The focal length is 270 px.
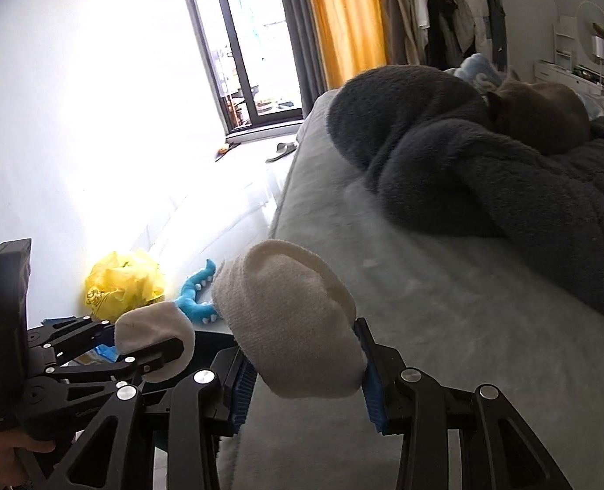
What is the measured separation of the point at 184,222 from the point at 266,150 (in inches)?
32.76

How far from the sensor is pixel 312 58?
4.740 ft

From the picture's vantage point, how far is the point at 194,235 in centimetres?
118.5

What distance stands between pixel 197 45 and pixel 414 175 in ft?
7.329

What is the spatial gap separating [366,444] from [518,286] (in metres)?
0.204

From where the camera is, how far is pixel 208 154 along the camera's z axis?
183.2cm

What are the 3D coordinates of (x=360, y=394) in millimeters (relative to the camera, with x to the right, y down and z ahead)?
(39, 100, 157)

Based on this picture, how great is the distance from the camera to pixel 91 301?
73.2cm

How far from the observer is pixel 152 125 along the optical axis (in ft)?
3.998

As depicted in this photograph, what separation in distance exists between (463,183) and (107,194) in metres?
1.234

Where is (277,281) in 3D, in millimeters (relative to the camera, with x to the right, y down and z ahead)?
(-7, 11, 78)

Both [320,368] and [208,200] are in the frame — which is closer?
[320,368]

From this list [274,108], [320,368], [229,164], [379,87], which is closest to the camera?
[320,368]

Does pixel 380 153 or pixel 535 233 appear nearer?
pixel 535 233

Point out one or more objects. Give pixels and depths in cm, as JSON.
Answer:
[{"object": "yellow plastic bag", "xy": [124, 286], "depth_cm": 79.9}]

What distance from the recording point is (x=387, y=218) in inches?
12.09

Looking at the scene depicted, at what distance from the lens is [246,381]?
0.082m

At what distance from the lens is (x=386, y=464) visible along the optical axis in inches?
4.54
